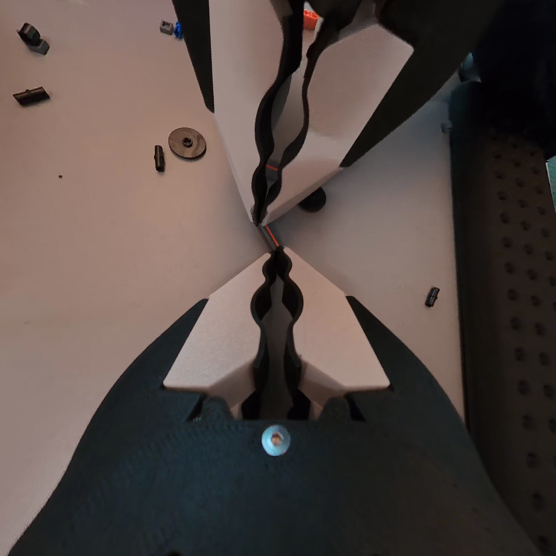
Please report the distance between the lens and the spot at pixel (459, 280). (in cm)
Maybe 19.3 cm.
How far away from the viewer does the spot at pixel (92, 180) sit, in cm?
Its depth is about 14.0 cm.
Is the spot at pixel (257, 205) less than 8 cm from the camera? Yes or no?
no
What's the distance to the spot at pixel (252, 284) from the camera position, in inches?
Close to 4.1 in.
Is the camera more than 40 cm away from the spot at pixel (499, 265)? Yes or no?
no
